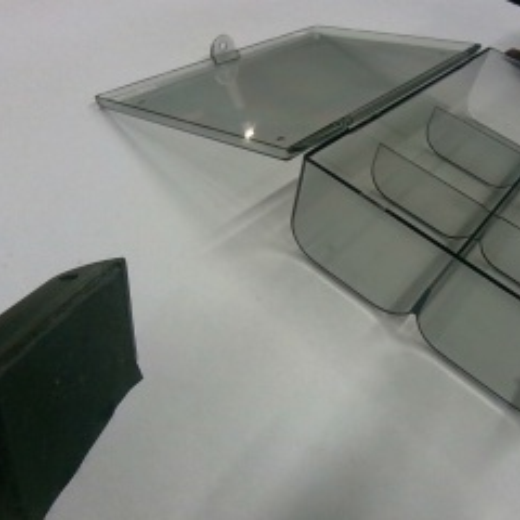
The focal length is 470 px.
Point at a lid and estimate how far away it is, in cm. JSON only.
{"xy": [282, 92], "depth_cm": 27.9}
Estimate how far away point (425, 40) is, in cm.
38.1
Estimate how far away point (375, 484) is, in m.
0.142
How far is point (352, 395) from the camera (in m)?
0.160
